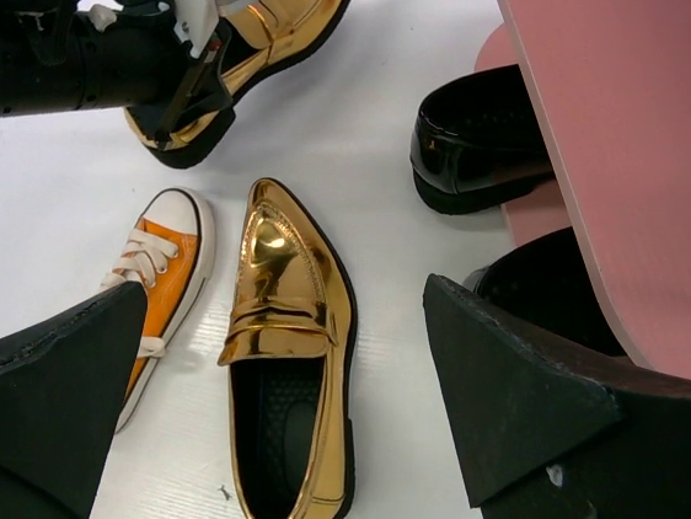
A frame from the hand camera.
Select the object closer to the gripper's fingertips: the orange sneaker or the glossy black shoe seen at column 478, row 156.
a. the orange sneaker
b. the glossy black shoe
Answer: b. the glossy black shoe
Is the glossy black shoe found to the left or right of the gold loafer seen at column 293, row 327 in this wrist-cam image?
a. right
b. left
Answer: a. right
If the gold loafer were slid to the glossy black shoe, which way would it move in the image, down or up?
a. up
b. down
Answer: a. up
